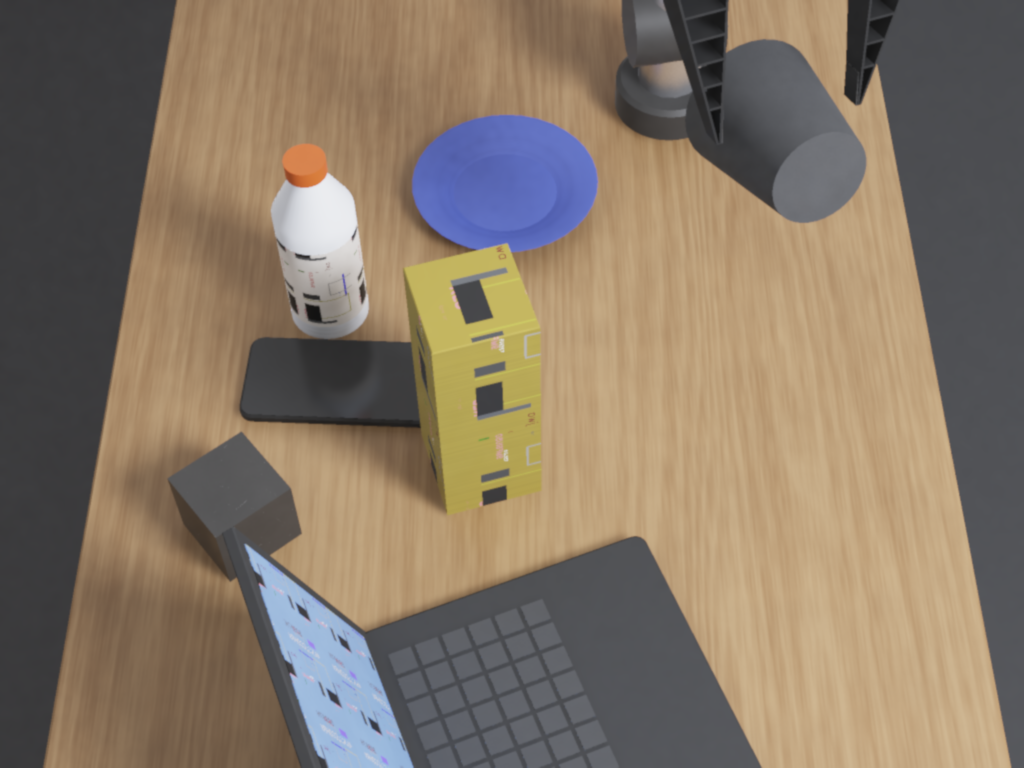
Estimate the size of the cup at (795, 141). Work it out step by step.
Physical size ≈ 10.6 cm
Endpoints: (725, 81), (854, 193)
Apparent size = √((854 - 725)² + (193 - 81)²) = 171 px
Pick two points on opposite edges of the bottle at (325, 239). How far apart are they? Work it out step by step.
Physical size ≈ 5.9 cm
Endpoints: (278, 249), (358, 233)
Apparent size = √((358 - 278)² + (249 - 233)²) = 82 px
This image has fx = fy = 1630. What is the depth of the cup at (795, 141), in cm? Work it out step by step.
Distance = focal length · physical size / apparent size = 1630 · 10.6 / 171 = 101.0 cm
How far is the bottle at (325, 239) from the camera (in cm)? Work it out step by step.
Distance = focal length · physical size / apparent size = 1630 · 5.9 / 82 = 117.3 cm
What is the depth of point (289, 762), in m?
1.056
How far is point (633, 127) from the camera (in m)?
1.371
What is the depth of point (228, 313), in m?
1.273
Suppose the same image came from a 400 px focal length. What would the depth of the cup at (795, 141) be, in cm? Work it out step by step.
Distance = focal length · physical size / apparent size = 400 · 10.6 / 171 = 24.8 cm
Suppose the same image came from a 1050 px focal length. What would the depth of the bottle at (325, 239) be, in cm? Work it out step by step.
Distance = focal length · physical size / apparent size = 1050 · 5.9 / 82 = 75.5 cm
